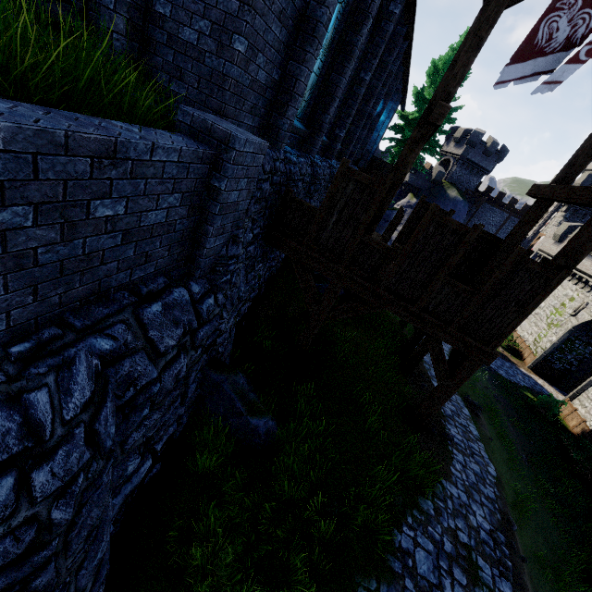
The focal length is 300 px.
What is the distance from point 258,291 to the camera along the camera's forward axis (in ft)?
28.4

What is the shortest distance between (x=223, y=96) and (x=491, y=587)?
1033 cm

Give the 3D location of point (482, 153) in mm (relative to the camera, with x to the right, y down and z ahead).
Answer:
(25404, -19478, 40344)

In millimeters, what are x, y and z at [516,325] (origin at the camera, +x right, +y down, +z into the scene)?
(4853, 641, 6512)

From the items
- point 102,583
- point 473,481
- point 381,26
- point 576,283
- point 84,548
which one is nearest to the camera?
point 84,548

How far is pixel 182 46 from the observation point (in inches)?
192

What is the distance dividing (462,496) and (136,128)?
957cm

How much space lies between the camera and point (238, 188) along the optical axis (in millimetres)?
4484

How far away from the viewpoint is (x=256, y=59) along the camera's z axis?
5.12 meters

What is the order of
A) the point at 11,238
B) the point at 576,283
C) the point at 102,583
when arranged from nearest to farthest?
the point at 11,238 < the point at 102,583 < the point at 576,283

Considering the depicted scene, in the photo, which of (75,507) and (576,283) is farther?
(576,283)

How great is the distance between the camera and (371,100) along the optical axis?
13.4 metres

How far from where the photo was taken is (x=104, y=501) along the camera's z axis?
316 centimetres

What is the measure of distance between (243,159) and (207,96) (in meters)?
1.85

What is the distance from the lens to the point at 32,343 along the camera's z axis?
268 cm

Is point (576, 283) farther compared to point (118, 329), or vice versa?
point (576, 283)

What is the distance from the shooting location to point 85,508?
284 cm

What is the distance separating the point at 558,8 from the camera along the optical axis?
6.38 m

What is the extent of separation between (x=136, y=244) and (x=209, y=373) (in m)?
3.09

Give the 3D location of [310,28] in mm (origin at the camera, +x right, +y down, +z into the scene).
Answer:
(277, -5167, 5711)

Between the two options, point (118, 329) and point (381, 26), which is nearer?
point (118, 329)

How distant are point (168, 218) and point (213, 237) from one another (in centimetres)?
87

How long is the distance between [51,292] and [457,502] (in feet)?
28.6
